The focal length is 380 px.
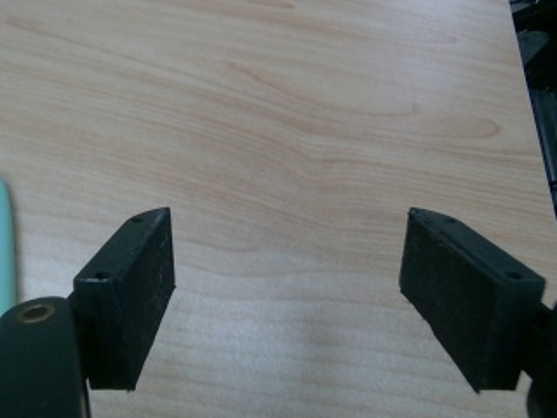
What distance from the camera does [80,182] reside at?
0.150 m

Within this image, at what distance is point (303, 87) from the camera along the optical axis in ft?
0.635

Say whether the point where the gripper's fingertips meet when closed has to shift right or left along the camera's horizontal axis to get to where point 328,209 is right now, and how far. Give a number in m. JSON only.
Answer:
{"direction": "right", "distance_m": 0.018}

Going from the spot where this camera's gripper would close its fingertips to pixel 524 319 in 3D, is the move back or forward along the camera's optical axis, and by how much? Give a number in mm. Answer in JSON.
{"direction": "back", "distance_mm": 45}

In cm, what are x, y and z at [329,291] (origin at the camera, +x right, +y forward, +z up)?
(1.9, 14.5, -3.1)

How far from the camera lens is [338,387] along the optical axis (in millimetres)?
130

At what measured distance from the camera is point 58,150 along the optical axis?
0.510ft

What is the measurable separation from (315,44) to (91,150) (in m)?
0.132

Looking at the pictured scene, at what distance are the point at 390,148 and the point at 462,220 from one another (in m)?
0.045

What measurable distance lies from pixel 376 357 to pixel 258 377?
0.043 m

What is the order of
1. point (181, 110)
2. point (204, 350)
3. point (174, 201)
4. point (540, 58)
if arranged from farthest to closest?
point (540, 58)
point (181, 110)
point (174, 201)
point (204, 350)

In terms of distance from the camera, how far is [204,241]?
14.7cm

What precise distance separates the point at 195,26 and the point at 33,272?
14.8cm

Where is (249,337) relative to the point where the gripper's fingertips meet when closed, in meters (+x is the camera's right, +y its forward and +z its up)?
(-0.013, 0.020, -0.039)

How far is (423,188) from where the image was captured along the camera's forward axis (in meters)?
0.175

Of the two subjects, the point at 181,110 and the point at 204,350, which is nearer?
the point at 204,350

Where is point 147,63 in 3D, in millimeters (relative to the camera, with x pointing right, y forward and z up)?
(-66, 186, 73)

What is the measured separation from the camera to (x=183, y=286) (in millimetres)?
137

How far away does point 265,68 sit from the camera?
196 millimetres

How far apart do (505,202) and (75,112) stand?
7.87 inches

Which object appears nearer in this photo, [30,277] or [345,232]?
[30,277]

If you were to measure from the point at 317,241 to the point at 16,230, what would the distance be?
116 millimetres

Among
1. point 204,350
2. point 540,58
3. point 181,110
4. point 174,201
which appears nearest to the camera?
point 204,350

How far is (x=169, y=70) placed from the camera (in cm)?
18.6

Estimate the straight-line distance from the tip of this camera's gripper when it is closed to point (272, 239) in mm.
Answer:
40

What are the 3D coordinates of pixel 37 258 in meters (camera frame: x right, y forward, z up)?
(-0.089, 0.133, -0.018)
